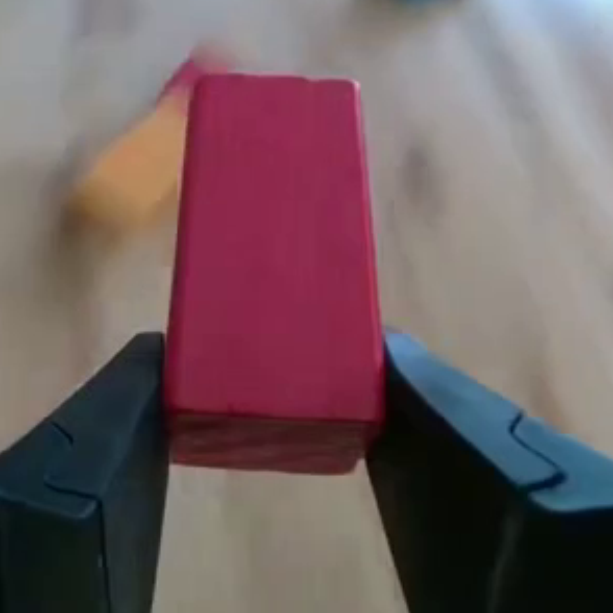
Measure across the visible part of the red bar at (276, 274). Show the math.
Real size ≈ 2.7 cm
Edges: (176, 274), (374, 274)
Apparent size = 374 − 176 = 198 px
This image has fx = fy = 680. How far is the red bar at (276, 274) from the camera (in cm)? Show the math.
Depth = focal length × real size ÷ apparent size = 680 × 2.7 ÷ 198 = 9.3 cm
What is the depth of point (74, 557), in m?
0.055
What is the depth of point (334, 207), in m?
0.098
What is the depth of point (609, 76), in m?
0.370
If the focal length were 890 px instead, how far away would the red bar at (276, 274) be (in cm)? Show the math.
Depth = focal length × real size ÷ apparent size = 890 × 2.7 ÷ 198 = 12.1 cm
